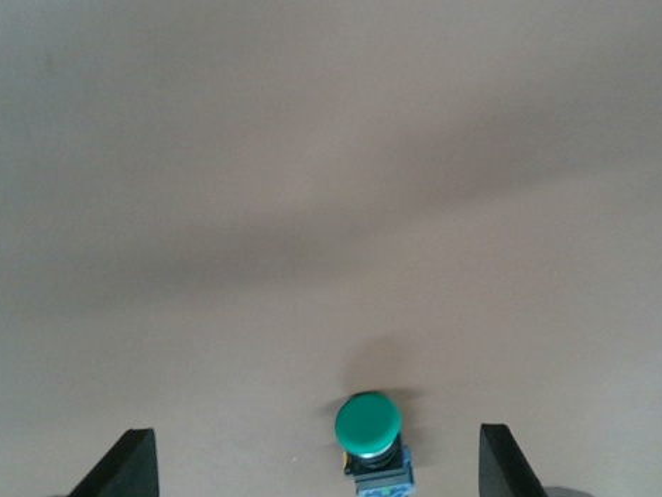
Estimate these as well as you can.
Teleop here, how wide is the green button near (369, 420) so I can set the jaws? From the image, the width of the green button near (369, 420) is estimated at 3.7 cm.
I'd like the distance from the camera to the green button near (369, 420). Along the camera's viewing axis, the green button near (369, 420) is 31.3 cm out.
